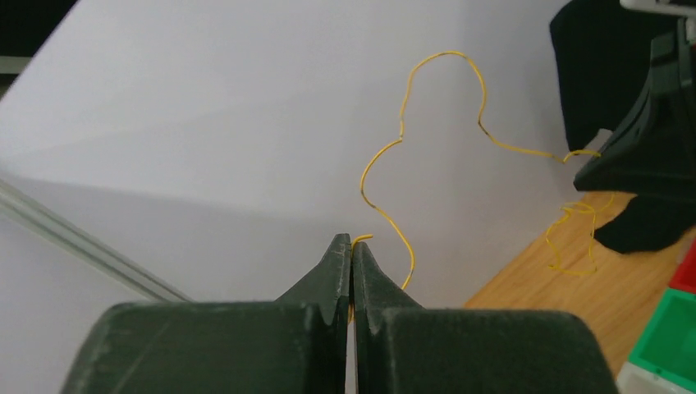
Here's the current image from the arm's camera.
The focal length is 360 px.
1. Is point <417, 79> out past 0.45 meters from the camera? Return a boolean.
True
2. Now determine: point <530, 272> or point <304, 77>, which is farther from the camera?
Point <530, 272>.
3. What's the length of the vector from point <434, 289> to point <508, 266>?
0.180 meters.
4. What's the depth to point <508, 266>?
0.819 meters.
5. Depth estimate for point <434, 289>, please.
0.818 meters.
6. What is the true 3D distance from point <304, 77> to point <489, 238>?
0.523 meters.
